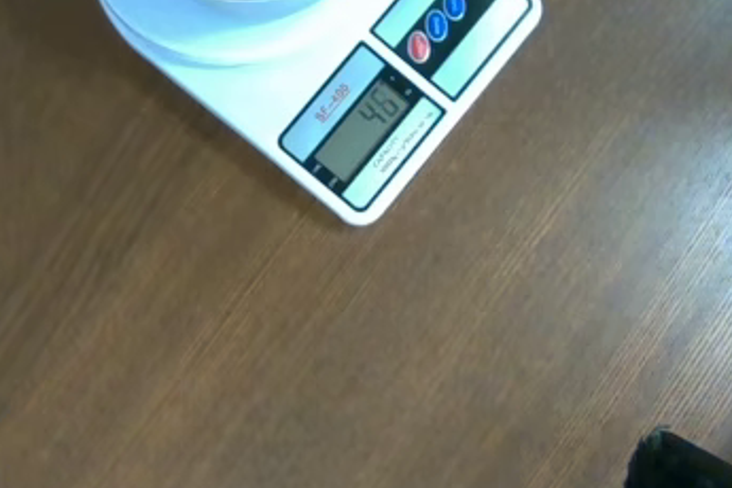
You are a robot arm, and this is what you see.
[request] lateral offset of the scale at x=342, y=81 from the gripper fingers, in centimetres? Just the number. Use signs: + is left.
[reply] -1.3
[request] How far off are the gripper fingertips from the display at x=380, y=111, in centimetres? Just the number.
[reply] 26.4
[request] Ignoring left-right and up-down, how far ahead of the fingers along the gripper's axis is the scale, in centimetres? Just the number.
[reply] 26.7
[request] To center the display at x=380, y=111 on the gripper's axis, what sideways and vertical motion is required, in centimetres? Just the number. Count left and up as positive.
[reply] -3.2, -3.0
